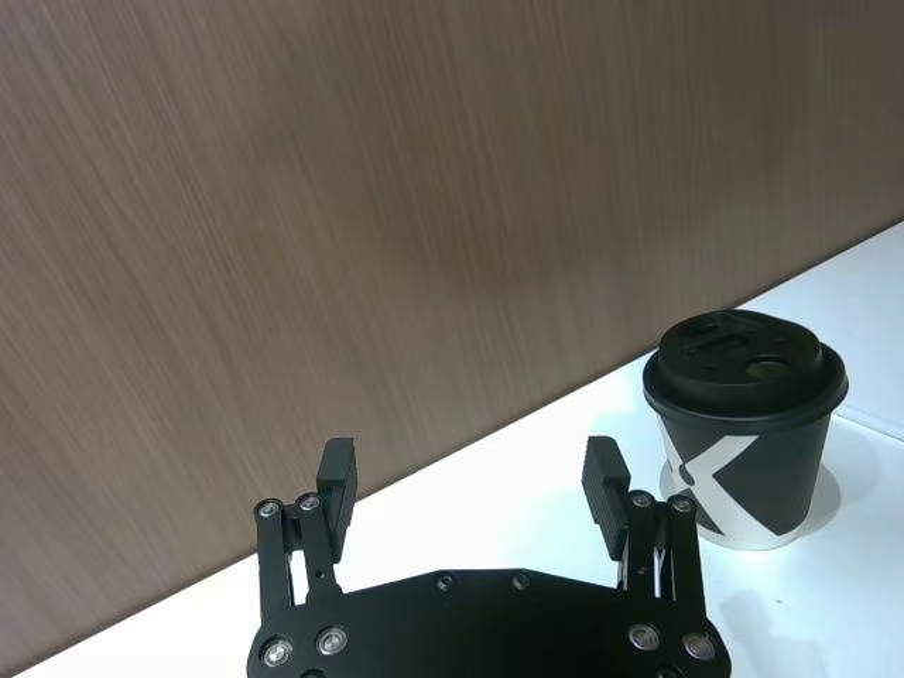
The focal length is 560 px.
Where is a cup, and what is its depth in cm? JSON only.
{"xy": [745, 387], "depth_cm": 24.4}
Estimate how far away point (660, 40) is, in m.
0.408
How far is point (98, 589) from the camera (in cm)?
35.1
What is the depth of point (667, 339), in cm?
28.9
